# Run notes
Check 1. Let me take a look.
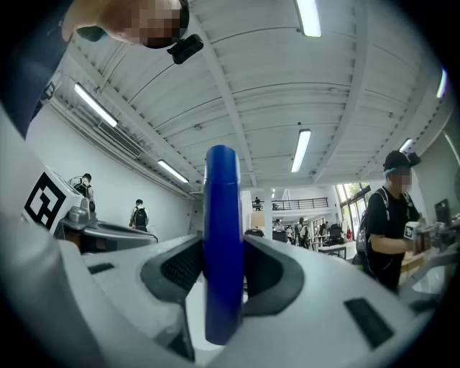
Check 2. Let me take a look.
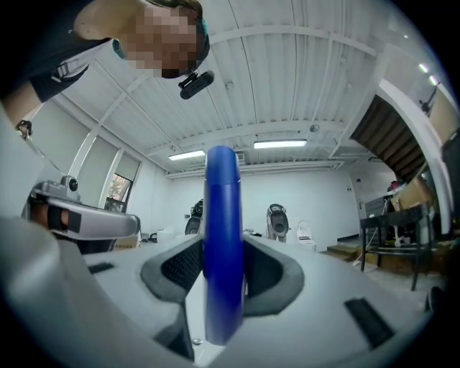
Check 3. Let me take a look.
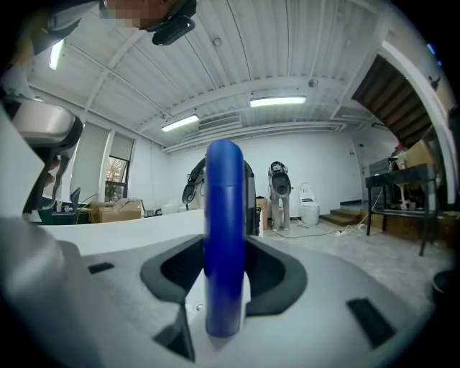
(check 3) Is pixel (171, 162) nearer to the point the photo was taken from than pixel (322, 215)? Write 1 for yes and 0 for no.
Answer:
0
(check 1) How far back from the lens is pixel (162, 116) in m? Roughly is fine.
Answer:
Close to 1.6m.
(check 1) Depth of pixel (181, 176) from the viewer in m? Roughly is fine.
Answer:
I'd say 3.0m.
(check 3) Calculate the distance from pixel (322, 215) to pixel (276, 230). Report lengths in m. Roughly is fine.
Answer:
Straight line: 1.6m.
